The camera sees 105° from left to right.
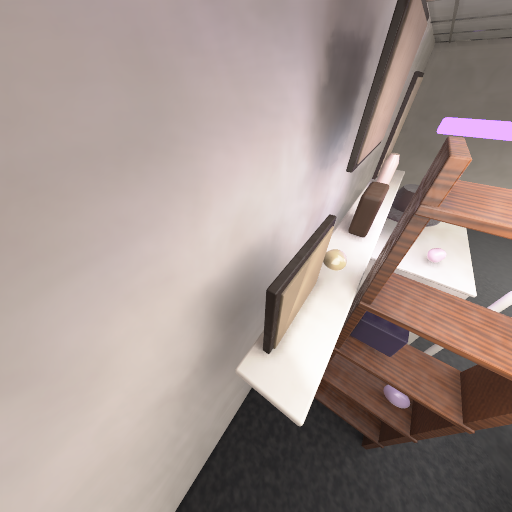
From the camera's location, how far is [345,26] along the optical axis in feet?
2.199

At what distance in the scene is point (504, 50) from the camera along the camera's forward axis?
119.23 inches

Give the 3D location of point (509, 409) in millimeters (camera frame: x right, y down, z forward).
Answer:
(878, 531, 673)

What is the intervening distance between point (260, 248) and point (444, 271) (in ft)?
5.322

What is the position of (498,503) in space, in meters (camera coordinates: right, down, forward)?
(1.733, 1.769, 1.388)

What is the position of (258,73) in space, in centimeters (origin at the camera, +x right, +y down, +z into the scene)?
(0.6, -41.2, 43.9)

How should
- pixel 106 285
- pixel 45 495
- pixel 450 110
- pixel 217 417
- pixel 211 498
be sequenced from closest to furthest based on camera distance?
pixel 106 285 < pixel 45 495 < pixel 217 417 < pixel 211 498 < pixel 450 110

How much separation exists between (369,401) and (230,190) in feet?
4.942

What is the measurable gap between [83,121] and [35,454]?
1.913 ft

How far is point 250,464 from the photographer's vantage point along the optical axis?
1.528 m

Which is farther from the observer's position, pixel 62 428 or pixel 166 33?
pixel 62 428

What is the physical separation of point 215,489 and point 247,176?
215.8cm

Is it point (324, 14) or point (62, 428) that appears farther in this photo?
point (324, 14)

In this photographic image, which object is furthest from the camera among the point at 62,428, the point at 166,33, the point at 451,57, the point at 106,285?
the point at 451,57

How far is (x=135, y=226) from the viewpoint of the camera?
0.347 m

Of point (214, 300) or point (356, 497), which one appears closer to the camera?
point (214, 300)

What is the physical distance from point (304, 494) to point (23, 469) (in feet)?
6.193

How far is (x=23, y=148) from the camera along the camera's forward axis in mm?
213

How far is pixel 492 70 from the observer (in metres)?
3.181

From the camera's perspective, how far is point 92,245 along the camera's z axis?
303 mm

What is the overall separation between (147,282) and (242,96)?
455mm

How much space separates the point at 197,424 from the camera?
3.383 feet

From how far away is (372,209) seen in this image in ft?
3.179
